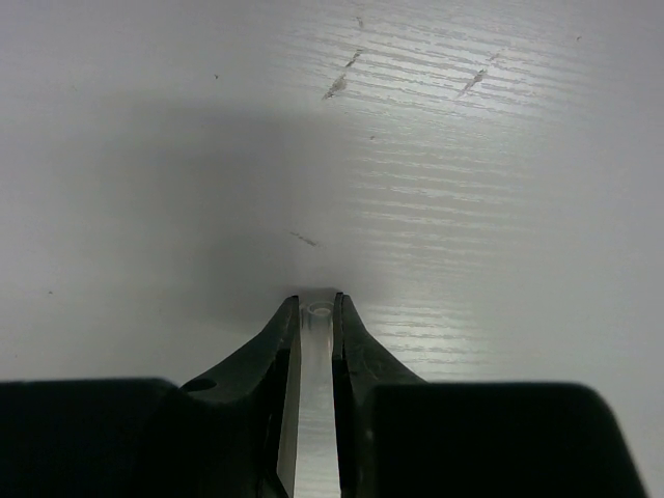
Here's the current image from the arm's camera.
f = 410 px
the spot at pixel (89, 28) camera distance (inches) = 4.7
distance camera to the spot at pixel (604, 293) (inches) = 6.1
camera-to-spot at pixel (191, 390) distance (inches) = 2.7
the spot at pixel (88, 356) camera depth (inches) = 5.9
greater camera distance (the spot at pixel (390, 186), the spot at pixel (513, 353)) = spot at pixel (513, 353)
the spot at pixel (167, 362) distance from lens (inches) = 6.0
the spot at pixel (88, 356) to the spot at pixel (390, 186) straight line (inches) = 5.0
